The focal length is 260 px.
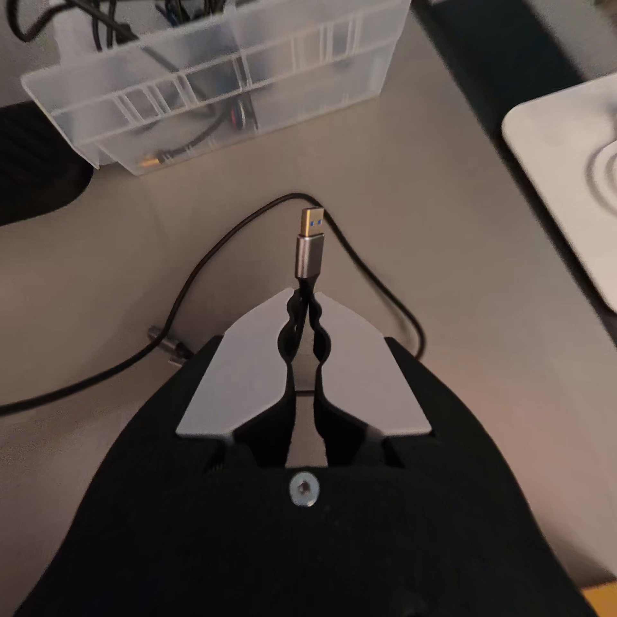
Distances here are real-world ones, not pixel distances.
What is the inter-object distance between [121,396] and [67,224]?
0.18m

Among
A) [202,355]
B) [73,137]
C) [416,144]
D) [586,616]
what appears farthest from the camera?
[416,144]

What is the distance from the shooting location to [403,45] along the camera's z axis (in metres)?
0.28

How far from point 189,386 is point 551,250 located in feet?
0.98

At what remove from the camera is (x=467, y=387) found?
207 millimetres

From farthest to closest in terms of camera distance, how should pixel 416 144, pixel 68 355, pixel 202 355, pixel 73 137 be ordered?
pixel 416 144, pixel 68 355, pixel 73 137, pixel 202 355

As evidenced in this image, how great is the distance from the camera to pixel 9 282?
24.4cm

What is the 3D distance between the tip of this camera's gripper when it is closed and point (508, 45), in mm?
371

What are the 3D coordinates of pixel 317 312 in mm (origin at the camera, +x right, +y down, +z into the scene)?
(4, 2, 114)

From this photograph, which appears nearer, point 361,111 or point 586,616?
point 586,616

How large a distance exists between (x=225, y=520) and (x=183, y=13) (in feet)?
1.40

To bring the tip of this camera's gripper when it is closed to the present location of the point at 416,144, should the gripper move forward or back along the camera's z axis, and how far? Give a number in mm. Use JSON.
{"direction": "forward", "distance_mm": 111}

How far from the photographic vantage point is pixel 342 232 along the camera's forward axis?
0.24m

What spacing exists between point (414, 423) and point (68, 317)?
297mm

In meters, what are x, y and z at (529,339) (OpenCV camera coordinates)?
(0.182, 0.025, 0.213)

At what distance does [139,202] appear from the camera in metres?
0.26

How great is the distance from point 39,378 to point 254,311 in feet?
0.80

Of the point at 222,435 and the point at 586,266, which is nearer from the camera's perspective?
the point at 222,435

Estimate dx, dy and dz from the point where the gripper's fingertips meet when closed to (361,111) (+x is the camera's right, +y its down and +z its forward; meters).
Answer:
(0.056, -0.197, 0.122)

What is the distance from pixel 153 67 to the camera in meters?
0.18

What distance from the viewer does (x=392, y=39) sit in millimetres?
215

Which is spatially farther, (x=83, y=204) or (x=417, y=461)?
(x=83, y=204)

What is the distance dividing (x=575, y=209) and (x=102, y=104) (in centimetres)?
39.6

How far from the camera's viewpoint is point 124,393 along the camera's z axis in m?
0.22

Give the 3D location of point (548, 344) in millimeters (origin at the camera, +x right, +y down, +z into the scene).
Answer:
(196, 29, 211)

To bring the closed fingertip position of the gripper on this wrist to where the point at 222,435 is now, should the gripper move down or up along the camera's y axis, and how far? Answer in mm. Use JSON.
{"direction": "down", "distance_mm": 38}

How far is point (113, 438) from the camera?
0.21 m
